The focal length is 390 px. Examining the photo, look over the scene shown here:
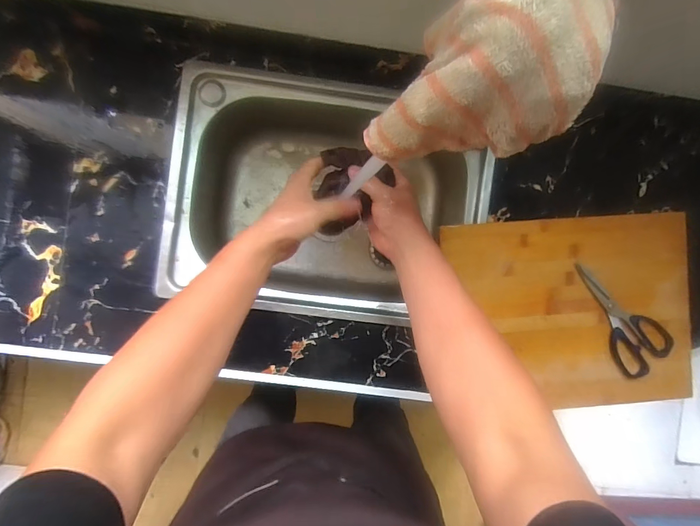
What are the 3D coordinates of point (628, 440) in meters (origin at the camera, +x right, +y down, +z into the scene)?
(0.958, 0.609, 1.337)

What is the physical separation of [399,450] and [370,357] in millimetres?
244

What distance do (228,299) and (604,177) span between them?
1.912 ft

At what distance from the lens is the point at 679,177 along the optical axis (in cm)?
61.9

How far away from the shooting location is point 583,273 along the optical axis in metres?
0.57

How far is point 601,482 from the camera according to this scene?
1.35 metres

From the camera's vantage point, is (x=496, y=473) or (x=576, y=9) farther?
(x=496, y=473)

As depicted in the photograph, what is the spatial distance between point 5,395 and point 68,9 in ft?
4.10

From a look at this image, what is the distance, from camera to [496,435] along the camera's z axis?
0.32 metres

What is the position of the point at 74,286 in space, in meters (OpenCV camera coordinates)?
(-0.385, 0.032, 0.543)

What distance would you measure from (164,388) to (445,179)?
0.56 metres

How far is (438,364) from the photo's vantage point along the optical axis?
382 millimetres

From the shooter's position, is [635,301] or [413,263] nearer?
[413,263]

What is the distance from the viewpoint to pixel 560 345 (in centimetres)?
57.8

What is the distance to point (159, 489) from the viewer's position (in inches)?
46.67

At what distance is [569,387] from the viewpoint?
0.58 m

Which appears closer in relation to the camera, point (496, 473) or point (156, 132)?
point (496, 473)

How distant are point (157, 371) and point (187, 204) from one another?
1.014 feet

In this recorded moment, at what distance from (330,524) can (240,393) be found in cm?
120.3

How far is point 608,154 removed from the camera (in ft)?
1.95

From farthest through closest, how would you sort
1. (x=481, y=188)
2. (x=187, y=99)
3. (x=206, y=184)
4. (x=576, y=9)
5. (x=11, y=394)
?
(x=11, y=394), (x=206, y=184), (x=481, y=188), (x=187, y=99), (x=576, y=9)

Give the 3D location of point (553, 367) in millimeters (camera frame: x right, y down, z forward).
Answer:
(301, 155, 576)

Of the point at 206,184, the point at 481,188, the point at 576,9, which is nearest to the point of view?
the point at 576,9
